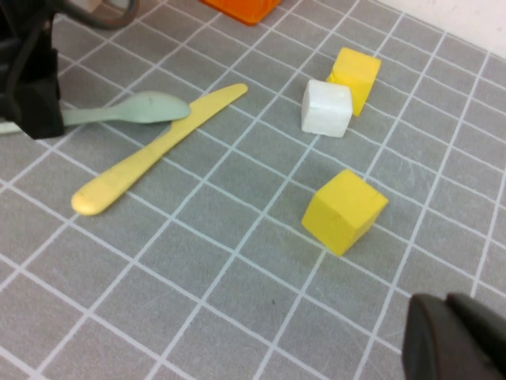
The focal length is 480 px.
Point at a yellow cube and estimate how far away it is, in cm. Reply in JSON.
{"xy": [345, 207], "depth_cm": 29.9}
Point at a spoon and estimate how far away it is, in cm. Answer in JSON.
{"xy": [146, 107], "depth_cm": 36.0}
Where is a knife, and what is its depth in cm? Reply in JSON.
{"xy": [103, 190], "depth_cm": 30.7}
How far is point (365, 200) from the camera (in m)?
0.305
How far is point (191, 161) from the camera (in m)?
0.346
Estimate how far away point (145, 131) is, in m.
0.355
